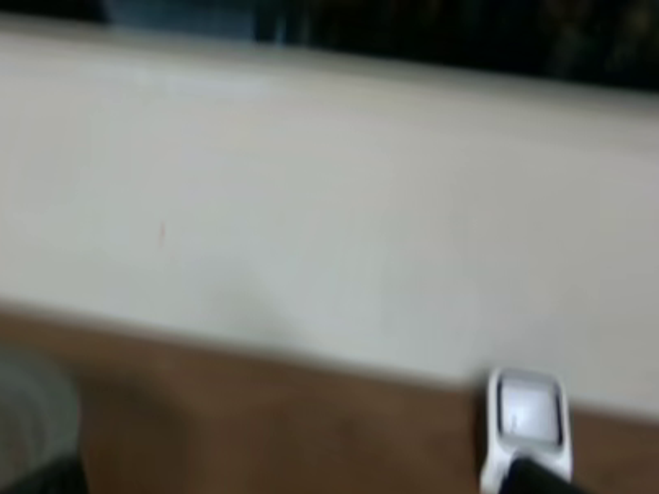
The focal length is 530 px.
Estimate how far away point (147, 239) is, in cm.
65.1
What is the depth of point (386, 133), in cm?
51.9
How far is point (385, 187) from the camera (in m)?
0.56
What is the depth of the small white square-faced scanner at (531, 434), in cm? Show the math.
True span ≈ 9.1 cm
Edges: (486, 434), (569, 434)
Apparent span = 569 - 486 = 83 px
Distance from the camera = focal length * true span / apparent span = 530 * 9.1 / 83 = 58.1 cm
